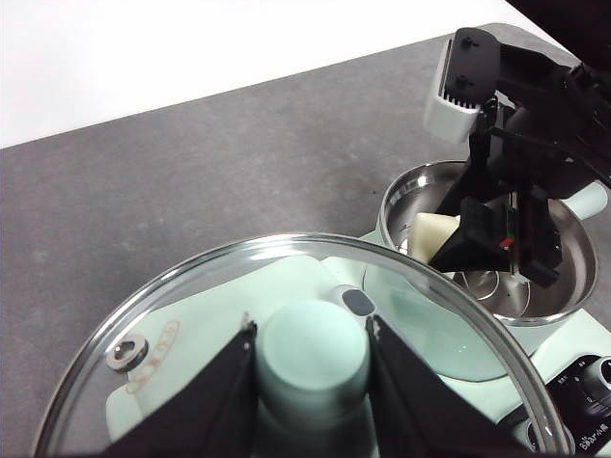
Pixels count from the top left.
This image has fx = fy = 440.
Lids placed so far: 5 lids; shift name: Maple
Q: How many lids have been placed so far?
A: 5 lids have been placed so far.
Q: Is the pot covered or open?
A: The pot is open.
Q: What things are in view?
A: Glass lid, metal-lined pot, pale green appliance, black grippers, grey surface
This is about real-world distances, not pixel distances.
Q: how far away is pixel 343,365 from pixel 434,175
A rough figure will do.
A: 29 cm.
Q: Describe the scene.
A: A black gripper holds a clear glass lid by its pale green knob, over a pale green appliance on a dark grey surface. To the right, another black gripper reaches into a pot with a shiny metal inside, next to a cream-coloured piece. A black control panel with a dial is at the lower right.
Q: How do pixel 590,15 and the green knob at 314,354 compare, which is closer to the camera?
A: The green knob at 314,354.
